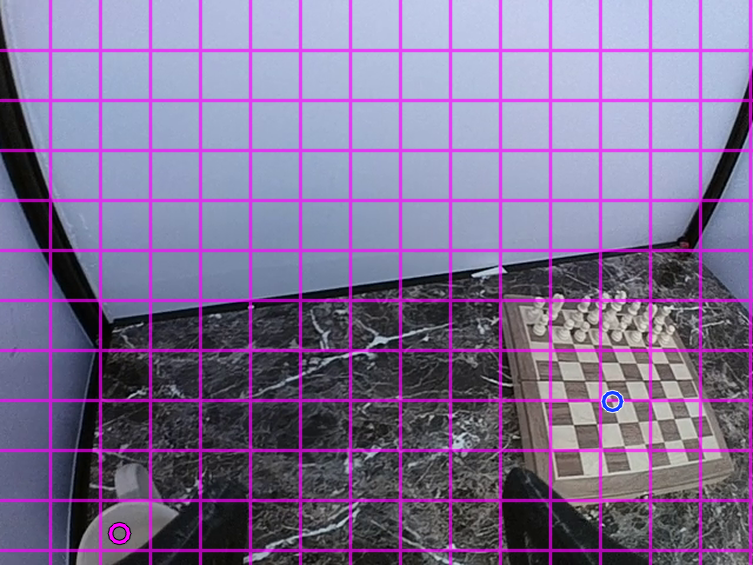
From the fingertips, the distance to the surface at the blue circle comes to 43 cm.
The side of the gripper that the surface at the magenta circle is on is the left.
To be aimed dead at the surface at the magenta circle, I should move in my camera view down.
